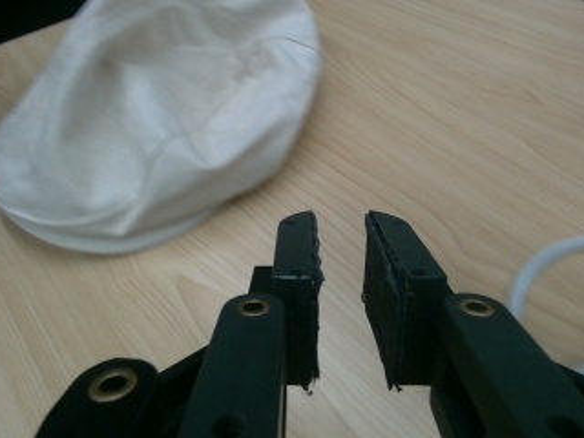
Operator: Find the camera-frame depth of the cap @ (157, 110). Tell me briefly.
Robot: 24.1 cm or so.
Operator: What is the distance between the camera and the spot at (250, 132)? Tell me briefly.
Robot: Close to 23.9 cm.
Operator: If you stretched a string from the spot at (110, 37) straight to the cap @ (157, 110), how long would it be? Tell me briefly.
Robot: It comes to 5.4 cm.
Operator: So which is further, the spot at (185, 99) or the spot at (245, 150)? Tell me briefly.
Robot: I'd go with the spot at (185, 99).
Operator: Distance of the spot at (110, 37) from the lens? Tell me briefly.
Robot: Roughly 24.3 cm.
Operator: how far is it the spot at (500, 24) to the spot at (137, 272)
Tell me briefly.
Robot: I'd say 38.4 cm.
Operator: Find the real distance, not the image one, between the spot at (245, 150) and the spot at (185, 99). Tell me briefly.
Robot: Just about 7.1 cm.
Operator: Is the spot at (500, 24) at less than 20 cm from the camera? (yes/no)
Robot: No.
